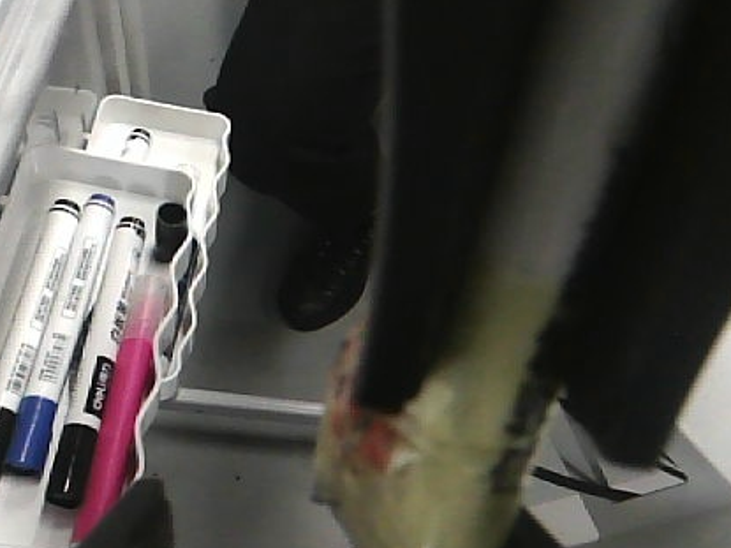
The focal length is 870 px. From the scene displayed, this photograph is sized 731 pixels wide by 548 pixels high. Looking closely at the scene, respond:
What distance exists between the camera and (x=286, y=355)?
1208 millimetres

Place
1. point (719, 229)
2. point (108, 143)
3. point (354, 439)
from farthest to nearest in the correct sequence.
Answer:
point (108, 143), point (354, 439), point (719, 229)

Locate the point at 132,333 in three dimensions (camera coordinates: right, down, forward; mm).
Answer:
(-106, 27, 389)

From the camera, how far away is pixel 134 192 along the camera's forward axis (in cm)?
44.2

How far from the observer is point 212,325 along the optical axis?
121.6 centimetres

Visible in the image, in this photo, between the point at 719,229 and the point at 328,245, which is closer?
the point at 719,229

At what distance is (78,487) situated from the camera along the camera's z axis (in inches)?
13.68

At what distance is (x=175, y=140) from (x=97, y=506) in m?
0.297

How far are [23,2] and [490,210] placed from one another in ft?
0.781

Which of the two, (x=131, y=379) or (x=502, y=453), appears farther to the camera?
(x=131, y=379)

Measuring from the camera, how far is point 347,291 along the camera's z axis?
4.077 ft

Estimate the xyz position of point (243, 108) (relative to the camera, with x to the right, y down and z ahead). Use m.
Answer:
(-0.125, -0.170, 0.890)

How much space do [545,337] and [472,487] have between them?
1.8 cm

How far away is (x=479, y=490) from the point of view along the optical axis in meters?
0.088

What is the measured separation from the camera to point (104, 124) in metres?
0.559

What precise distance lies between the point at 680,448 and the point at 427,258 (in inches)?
15.79

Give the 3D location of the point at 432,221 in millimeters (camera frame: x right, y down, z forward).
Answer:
(5, -4, 70)

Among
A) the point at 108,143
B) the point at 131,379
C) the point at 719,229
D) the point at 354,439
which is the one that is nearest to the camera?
the point at 719,229

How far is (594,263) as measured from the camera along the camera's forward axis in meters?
0.078

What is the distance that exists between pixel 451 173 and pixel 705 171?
0.020 metres

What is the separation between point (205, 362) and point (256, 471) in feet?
0.552

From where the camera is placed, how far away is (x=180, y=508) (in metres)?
1.076

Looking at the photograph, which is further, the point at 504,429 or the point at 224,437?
the point at 224,437
